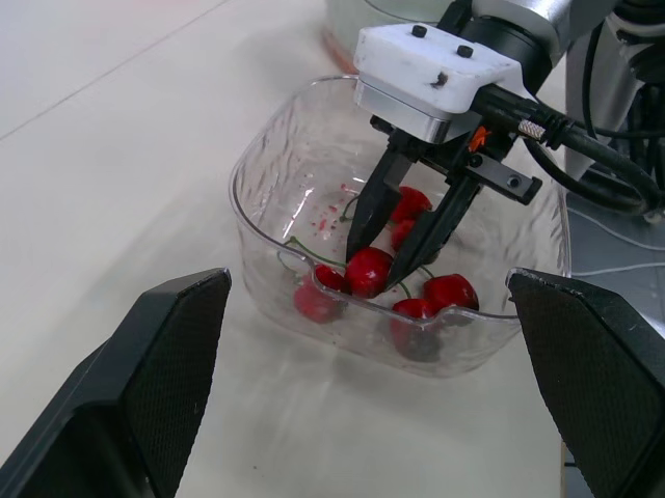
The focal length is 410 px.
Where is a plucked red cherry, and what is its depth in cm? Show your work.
Location: (368, 269)
Opposite edges: (348, 267), (387, 277)
Size in the image = sqrt((387 - 348)^2 + (277 - 267)^2) = 40 px
True size: about 2.2 cm
Distance = focal length * true size / size in the image = 410 * 2.2 / 40 = 22.6 cm
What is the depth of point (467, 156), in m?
0.18
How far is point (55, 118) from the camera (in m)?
0.29
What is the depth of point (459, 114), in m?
0.14
